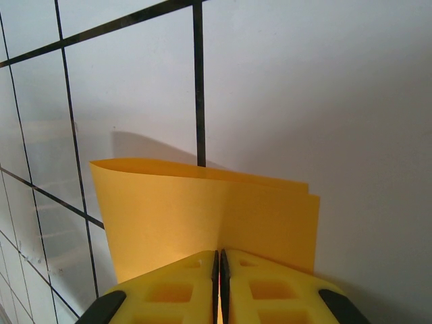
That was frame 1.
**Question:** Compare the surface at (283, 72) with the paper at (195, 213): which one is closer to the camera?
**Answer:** The surface at (283, 72)

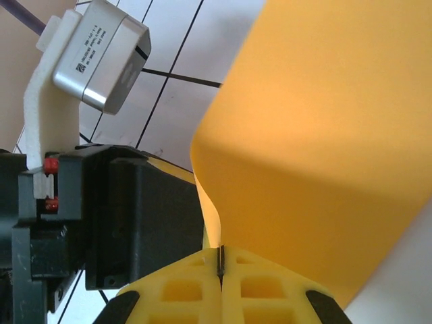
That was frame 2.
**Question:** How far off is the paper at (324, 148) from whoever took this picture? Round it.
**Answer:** 5 inches

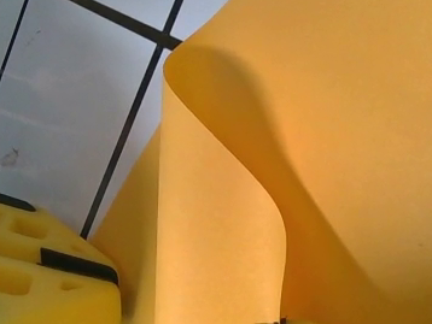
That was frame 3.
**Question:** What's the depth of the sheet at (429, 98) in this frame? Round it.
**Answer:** 3 inches

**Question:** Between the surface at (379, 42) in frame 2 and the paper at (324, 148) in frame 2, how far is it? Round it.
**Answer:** 2 inches

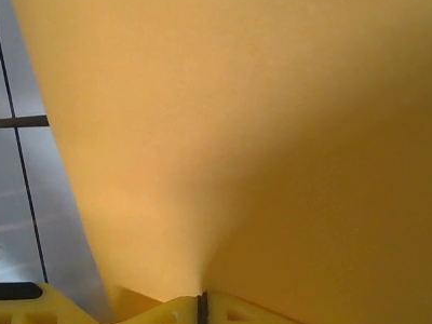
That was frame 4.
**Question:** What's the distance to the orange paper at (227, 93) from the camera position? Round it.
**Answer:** 3 inches

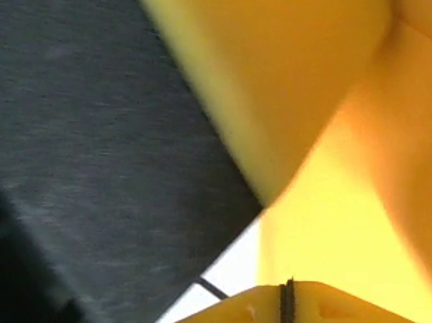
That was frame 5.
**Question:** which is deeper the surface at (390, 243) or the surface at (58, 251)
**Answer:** The surface at (390, 243)

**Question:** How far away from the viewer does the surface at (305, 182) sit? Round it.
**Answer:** 5 inches

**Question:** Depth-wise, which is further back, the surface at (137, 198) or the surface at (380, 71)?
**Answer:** The surface at (380, 71)

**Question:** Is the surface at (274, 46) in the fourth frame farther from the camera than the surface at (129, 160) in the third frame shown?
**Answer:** No

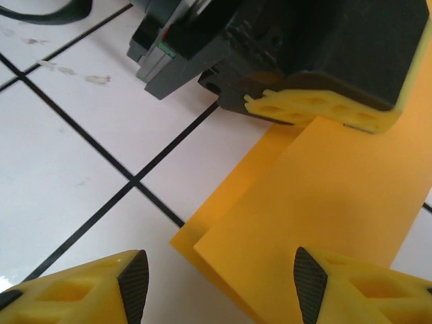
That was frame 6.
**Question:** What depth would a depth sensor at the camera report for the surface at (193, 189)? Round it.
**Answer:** 6 inches

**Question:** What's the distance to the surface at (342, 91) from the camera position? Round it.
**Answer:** 3 inches

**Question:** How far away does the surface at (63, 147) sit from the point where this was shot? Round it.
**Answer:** 6 inches

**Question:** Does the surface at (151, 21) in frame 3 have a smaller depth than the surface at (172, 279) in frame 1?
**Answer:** No

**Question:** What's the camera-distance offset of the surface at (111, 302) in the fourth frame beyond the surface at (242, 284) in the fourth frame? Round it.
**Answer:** 2 inches

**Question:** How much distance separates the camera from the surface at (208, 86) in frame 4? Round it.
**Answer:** 3 inches

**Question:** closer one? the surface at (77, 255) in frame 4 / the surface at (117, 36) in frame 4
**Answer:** The surface at (117, 36) in frame 4

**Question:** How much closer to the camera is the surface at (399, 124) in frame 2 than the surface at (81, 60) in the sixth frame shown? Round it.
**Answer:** 2 inches

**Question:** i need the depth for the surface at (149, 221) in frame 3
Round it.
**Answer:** 5 inches

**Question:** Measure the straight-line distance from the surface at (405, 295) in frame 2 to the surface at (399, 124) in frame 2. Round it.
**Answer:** 3 inches

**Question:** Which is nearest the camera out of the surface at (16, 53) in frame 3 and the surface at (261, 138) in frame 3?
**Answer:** The surface at (261, 138) in frame 3

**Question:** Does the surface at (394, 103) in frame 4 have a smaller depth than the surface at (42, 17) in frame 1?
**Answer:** Yes

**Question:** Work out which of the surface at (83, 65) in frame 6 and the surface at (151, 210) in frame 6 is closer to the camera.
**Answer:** The surface at (151, 210) in frame 6

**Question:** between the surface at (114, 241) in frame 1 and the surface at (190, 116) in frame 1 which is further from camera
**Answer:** The surface at (114, 241) in frame 1

